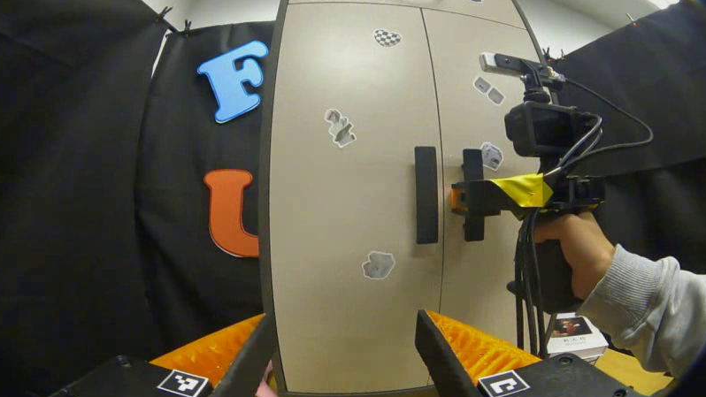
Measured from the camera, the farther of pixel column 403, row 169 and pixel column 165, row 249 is pixel column 165, row 249.
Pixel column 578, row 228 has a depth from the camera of 17.0 cm.
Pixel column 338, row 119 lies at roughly 38.0 cm from the camera.
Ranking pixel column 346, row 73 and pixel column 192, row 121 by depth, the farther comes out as pixel column 192, row 121.
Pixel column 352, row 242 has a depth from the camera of 37.6 cm.
